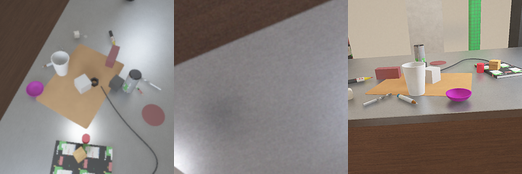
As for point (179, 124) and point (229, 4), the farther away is point (229, 4).
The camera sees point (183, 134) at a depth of 38.3 centimetres.
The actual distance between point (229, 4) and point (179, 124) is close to 89.7 centimetres.
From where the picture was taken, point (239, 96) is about 39.7 centimetres away.
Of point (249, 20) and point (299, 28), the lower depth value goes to point (299, 28).
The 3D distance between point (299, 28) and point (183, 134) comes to 22.8 centimetres.
